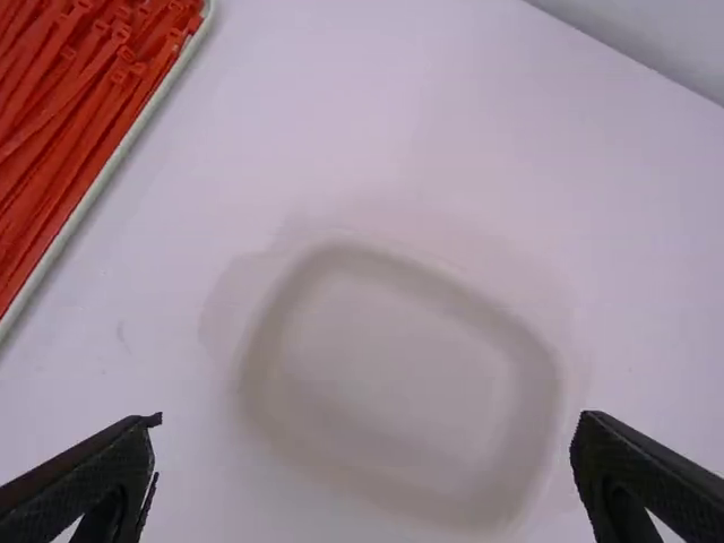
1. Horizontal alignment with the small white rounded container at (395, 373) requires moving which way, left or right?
right
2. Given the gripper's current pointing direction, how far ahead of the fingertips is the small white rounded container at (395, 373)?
16.1 centimetres
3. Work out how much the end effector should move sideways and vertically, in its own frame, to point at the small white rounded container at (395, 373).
1.9 centimetres right and 10.9 centimetres down
